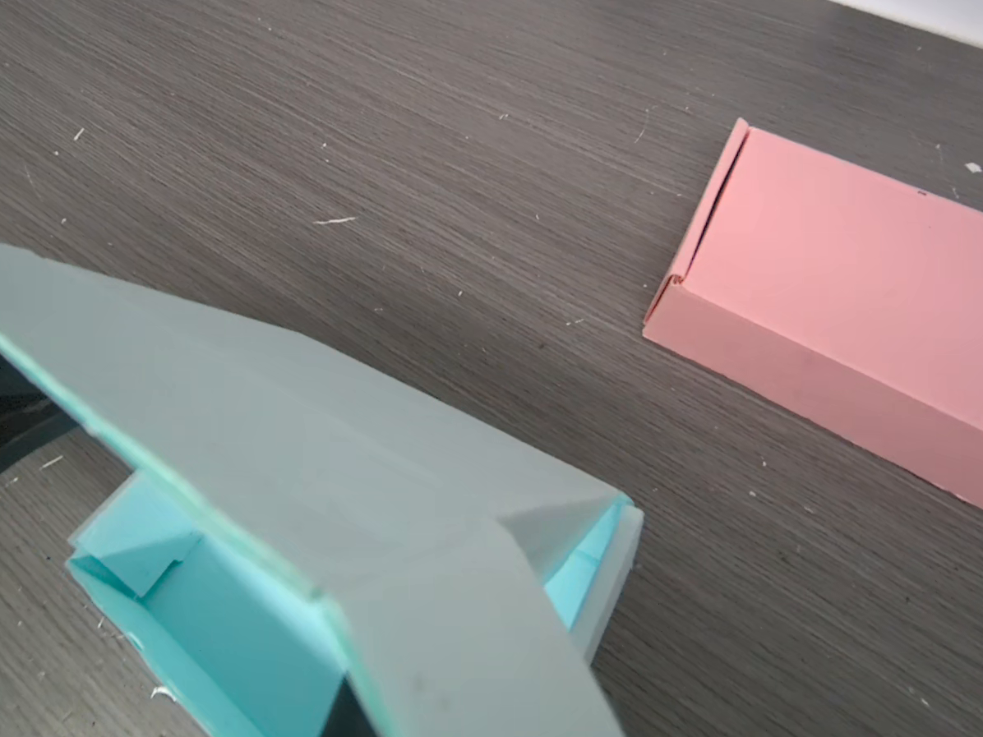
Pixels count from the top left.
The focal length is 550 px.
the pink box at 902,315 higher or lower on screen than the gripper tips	higher
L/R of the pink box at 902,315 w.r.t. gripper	right
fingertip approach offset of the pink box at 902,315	13 centimetres
